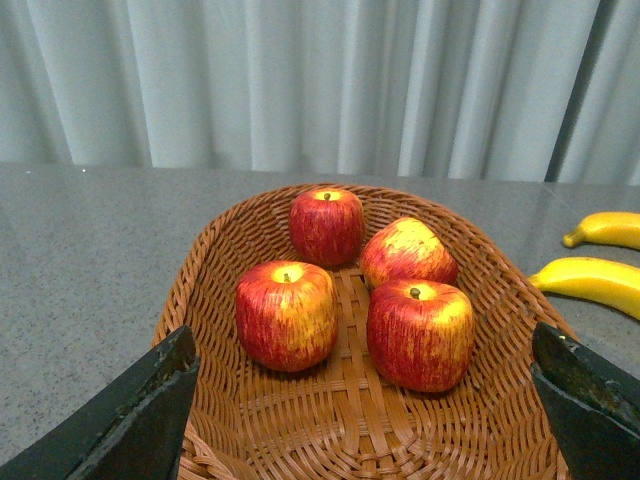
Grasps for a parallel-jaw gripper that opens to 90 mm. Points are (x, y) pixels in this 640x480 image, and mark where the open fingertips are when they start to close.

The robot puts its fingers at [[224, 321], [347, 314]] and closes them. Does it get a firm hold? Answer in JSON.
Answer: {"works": true}

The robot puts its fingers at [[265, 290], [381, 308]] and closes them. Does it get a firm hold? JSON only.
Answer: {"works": false, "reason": "blocked"}

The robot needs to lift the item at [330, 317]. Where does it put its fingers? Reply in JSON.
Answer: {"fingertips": [[219, 319], [352, 315]]}

